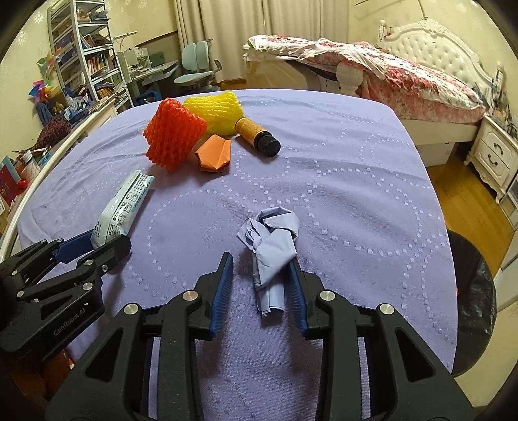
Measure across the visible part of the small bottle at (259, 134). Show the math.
Physical span ≈ 2.2 cm
Opposite edges: (252, 145), (264, 128)
Span in the image = √((264 - 252)² + (145 - 128)²) = 21 px
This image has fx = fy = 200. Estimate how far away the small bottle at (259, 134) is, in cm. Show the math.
Distance from the camera = focal length × physical span / span in the image = 200 × 2.2 / 21 = 21.0 cm
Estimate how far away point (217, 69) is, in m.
1.891
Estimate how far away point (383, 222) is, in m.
0.135
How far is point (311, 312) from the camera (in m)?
0.070
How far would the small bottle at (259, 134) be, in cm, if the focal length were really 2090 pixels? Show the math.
Distance from the camera = focal length × physical span / span in the image = 2090 × 2.2 / 21 = 219.0 cm
